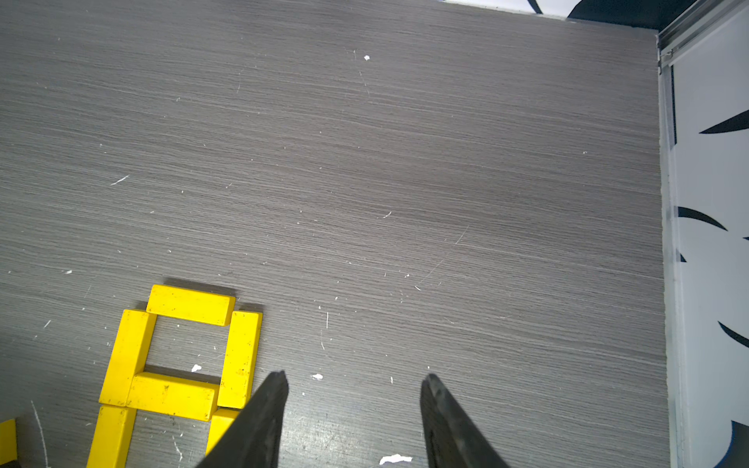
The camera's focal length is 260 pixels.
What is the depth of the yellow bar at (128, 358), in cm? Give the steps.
Real size ~ 3.5 cm
Endpoints: (111, 354), (144, 363)
Size in pixels = sqrt((144 - 111)**2 + (363 - 354)**2) = 34 px
Depth = focal length * real size / size in pixels = 260 * 3.5 / 34 = 26.8 cm
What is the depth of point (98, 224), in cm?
33.2
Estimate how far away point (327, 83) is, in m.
0.36
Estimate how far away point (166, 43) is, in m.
0.38
